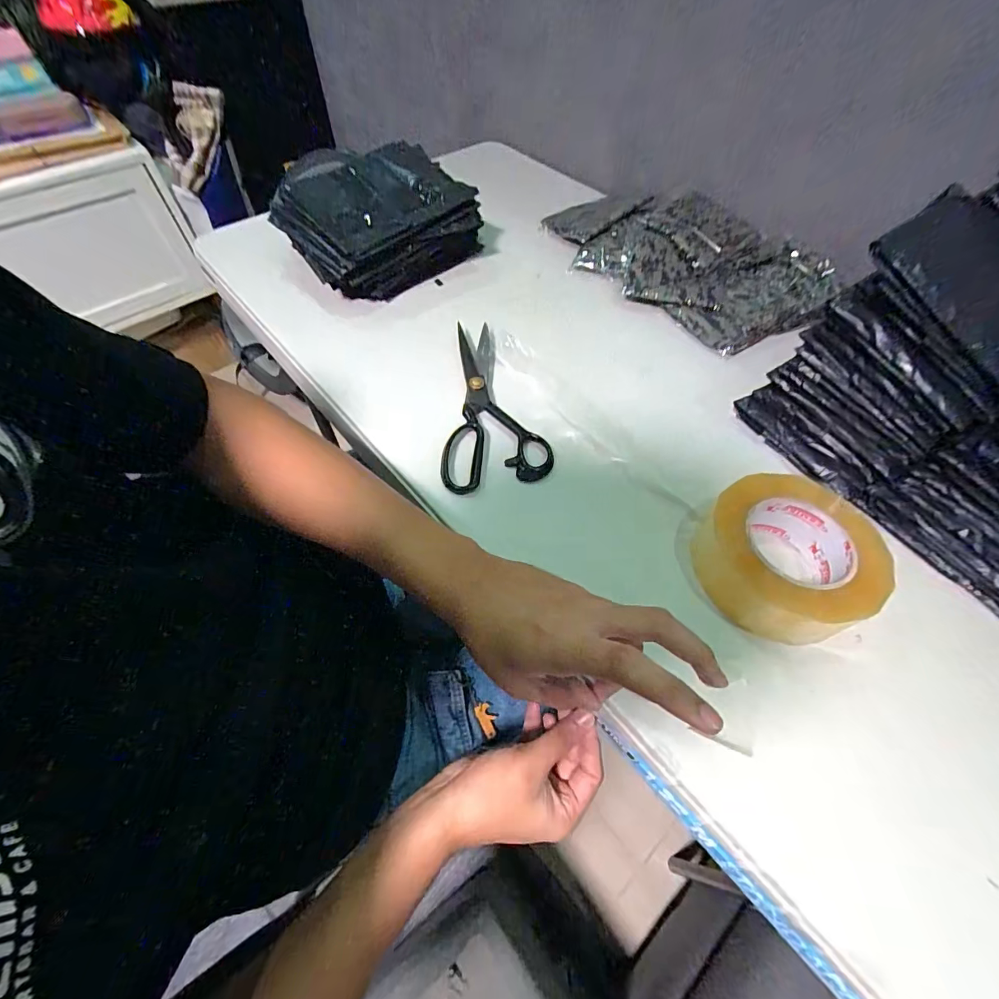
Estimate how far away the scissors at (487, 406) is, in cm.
47.1
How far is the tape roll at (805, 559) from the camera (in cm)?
36.1
